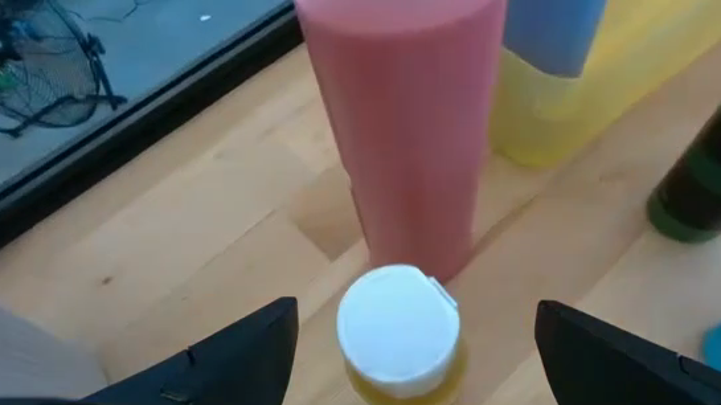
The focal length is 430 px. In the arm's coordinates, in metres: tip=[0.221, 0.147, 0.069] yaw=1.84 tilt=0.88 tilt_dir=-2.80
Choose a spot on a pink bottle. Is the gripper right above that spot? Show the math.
Pink bottle: at (404, 119)
Going straight down, the gripper lands at: (415, 317)
Error right in the picture ≈ 0.000 m
Error up in the picture ≈ 0.041 m
Picture right, in the arm's axes = (cos(yaw), sin(yaw)) = (cos(1.84), sin(1.84)) = (-0.266, 0.964)
Picture up, in the arm's axes = (-sin(yaw), cos(yaw)) = (-0.964, -0.266)
Move = error right * picture right + error up * picture up = 0.000 * (-0.266, 0.964) + 0.041 * (-0.964, -0.266) = (-0.040, -0.011) m
Goal = tip + move = (0.221, 0.147) + (-0.040, -0.011) = (0.181, 0.136) m
Length of the move = sqrt((-0.040)^2 + (-0.011)^2) = 0.041 m
Lined up (within 0.02 m)? 0.041 >= 0.02, so no
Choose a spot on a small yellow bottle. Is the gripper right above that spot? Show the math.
Small yellow bottle: at (398, 347)
Going straight down, the gripper lands at: (415, 317)
Error right in the picture ≈ -0.003 m
Error up in the picture ≈ -0.012 m
Picture right, in the arm's axes = (cos(yaw), sin(yaw)) = (cos(1.84), sin(1.84)) = (-0.266, 0.964)
Picture up, in the arm's axes = (-sin(yaw), cos(yaw)) = (-0.964, -0.266)
Move = error right * picture right + error up * picture up = -0.003 * (-0.266, 0.964) + (-0.012) * (-0.964, -0.266) = (0.012, 0.000) m
Goal = tip + move = (0.221, 0.147) + (0.012, 0.000) = (0.233, 0.147) m
Length of the move = sqrt(0.012^2 + 0.000^2) = 0.012 m
Lined up (within 0.02 m)? 0.012 < 0.02, so yes
